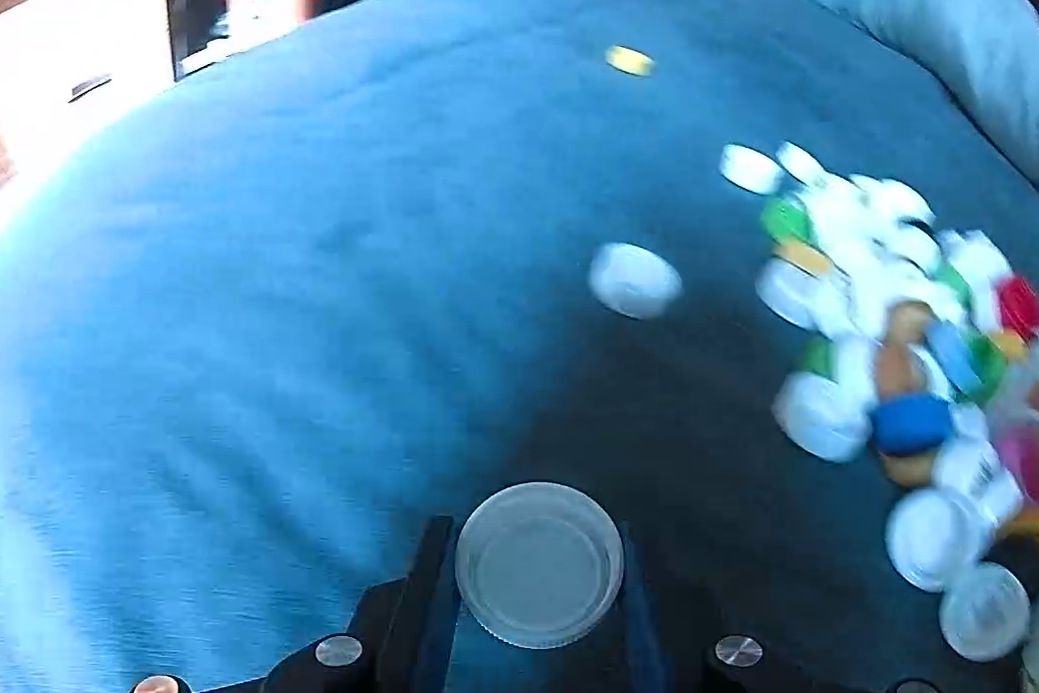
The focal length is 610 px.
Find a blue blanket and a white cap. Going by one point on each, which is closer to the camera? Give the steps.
Blue blanket: at (179, 397), depth ≈ 16.0 cm
White cap: at (539, 560), depth ≈ 11.1 cm
Compare the depths: 11.1 < 16.0
Answer: white cap
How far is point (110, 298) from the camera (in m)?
0.179
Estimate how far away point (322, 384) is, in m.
0.175
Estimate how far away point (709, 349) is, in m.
0.216
